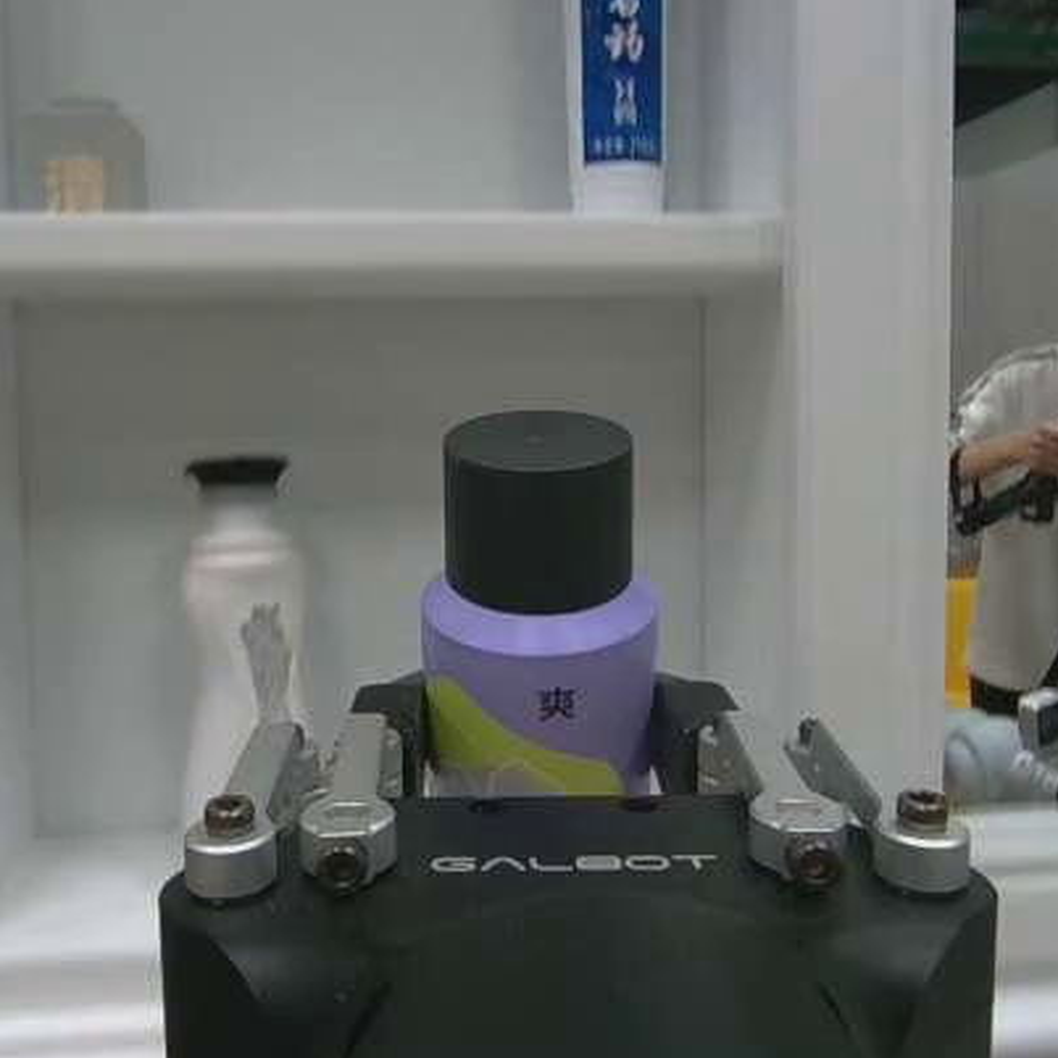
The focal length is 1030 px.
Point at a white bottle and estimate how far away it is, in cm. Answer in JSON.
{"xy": [246, 575], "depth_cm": 34.0}
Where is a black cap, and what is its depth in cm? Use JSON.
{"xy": [232, 469], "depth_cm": 34.4}
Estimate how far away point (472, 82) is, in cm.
39.4
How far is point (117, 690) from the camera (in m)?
0.398
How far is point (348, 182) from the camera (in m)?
0.394
